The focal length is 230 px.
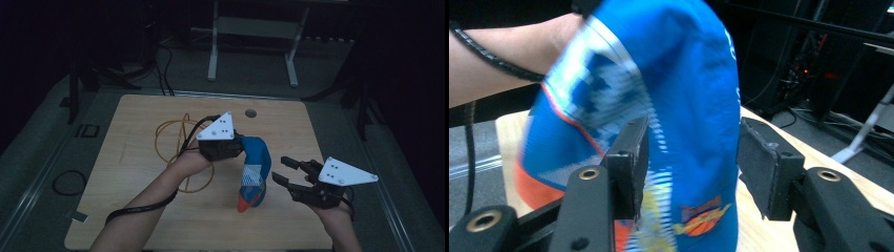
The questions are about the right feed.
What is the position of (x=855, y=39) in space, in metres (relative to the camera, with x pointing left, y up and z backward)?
(-0.751, 0.351, -0.921)

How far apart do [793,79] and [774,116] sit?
327mm

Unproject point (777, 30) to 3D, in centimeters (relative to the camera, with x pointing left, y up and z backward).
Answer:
(-62.4, 56.0, -132.4)

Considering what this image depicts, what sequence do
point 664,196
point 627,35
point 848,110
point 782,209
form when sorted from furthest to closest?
point 848,110, point 664,196, point 627,35, point 782,209

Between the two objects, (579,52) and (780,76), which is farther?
(780,76)

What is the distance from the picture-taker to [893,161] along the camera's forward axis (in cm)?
150.3

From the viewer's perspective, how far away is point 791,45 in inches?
53.93

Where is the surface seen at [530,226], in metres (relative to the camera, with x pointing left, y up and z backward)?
(0.038, -0.027, -0.062)

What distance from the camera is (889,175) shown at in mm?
1400

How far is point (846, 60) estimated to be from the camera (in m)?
1.437

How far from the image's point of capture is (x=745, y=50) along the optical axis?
57.49 inches

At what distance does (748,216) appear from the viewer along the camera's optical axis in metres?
0.370

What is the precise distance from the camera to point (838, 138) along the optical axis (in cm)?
168.0

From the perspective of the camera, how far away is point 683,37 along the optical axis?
128mm

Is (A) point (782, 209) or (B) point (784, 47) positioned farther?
(B) point (784, 47)

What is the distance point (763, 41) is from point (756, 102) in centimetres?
46.9

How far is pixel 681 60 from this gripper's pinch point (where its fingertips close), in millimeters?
49

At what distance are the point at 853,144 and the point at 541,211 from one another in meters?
1.908

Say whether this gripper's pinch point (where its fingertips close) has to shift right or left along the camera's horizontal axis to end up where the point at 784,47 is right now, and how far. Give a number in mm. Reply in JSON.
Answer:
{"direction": "right", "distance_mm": 670}

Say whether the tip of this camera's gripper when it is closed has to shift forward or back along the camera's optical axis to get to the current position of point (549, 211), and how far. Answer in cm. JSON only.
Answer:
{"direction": "back", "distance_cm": 4.7}

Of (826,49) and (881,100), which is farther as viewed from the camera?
(826,49)

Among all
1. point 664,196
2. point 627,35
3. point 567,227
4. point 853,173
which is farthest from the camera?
point 853,173

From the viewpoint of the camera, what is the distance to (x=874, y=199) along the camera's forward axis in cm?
42.6

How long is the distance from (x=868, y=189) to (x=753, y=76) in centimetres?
129.7

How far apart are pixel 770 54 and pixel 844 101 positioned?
60.3 centimetres

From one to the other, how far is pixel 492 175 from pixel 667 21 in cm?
146.1

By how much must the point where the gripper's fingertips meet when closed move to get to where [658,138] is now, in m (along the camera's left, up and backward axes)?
(0.017, -0.002, -0.034)
